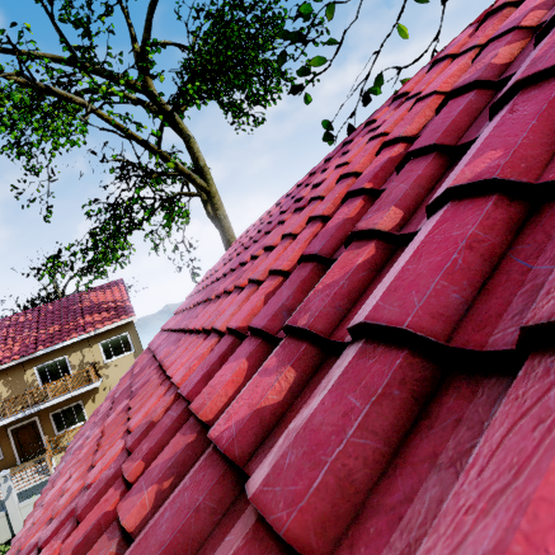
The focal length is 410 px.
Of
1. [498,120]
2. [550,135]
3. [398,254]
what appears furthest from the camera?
[398,254]

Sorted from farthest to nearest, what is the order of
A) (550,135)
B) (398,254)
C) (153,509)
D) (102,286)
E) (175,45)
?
(102,286) → (175,45) → (153,509) → (398,254) → (550,135)

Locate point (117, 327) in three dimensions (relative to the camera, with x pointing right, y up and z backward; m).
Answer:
(-10.72, -3.24, -26.36)

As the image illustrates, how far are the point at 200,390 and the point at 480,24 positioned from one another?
3243 mm

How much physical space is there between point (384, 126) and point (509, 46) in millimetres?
1217

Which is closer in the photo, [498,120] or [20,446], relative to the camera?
[498,120]

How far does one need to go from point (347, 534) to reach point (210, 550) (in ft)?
1.93

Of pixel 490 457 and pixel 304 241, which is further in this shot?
pixel 304 241

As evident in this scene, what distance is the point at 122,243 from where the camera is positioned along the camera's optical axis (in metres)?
24.1

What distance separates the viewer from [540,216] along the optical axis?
1.00 m

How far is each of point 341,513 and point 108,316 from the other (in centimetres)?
2820

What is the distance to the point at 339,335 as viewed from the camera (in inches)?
54.4

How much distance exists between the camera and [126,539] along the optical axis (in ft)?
5.47

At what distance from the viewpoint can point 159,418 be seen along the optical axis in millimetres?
2776

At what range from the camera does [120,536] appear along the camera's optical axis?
5.52 feet

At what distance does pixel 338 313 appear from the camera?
1463 millimetres

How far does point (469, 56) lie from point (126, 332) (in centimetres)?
2691

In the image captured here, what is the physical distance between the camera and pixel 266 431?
51.9 inches

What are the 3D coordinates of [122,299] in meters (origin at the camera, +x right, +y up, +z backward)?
(-11.19, -1.50, -28.35)

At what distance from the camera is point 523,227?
101 centimetres

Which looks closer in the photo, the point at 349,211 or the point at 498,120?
the point at 498,120

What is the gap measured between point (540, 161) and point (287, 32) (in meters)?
4.80

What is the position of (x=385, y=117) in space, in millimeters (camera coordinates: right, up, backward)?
(977, 1484, -3771)
